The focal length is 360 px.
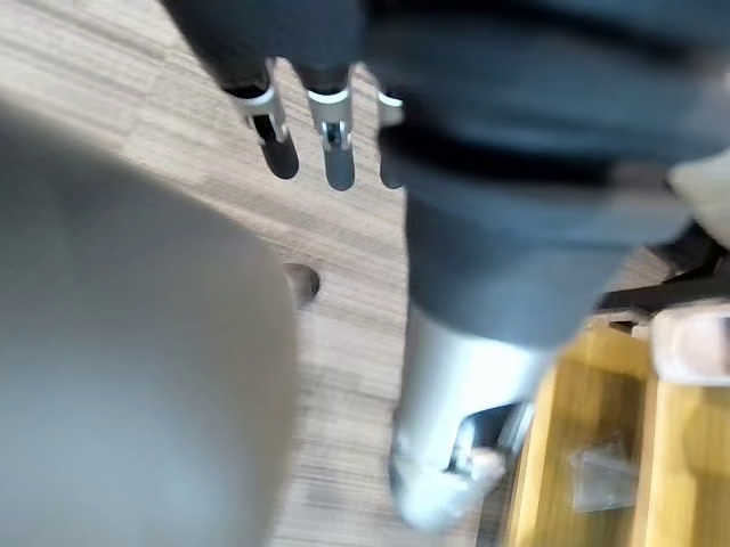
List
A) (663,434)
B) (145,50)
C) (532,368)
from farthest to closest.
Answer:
1. (145,50)
2. (663,434)
3. (532,368)

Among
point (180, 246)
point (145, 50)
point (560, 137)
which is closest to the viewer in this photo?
point (560, 137)

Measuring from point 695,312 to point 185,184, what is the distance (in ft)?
2.056

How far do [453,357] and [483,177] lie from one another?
0.131 ft

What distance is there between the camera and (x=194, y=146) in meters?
0.505

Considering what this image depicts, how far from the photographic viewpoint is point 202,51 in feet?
0.248

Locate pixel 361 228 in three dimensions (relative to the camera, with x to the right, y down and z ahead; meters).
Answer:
(-0.019, -0.107, 0.580)

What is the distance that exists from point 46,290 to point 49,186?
26 millimetres

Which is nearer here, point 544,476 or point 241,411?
point 241,411

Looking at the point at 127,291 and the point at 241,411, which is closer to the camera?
the point at 127,291

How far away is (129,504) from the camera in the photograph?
88 millimetres

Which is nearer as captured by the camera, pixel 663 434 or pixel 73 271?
pixel 73 271

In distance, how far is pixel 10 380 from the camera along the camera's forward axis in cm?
7.1

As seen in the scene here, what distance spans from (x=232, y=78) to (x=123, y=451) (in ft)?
0.319

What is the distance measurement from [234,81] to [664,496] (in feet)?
1.690

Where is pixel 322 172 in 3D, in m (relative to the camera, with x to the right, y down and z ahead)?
(-0.081, -0.194, 0.568)

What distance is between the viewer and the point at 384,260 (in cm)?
58.8

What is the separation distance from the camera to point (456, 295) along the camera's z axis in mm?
73

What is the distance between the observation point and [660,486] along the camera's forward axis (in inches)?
14.68

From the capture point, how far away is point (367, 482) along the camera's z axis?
1.789ft

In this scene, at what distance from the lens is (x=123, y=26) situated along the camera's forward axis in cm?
49.5

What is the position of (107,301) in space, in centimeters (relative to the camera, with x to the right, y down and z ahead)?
(-6.7, 0.2, 9.0)

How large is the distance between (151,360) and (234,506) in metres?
0.055
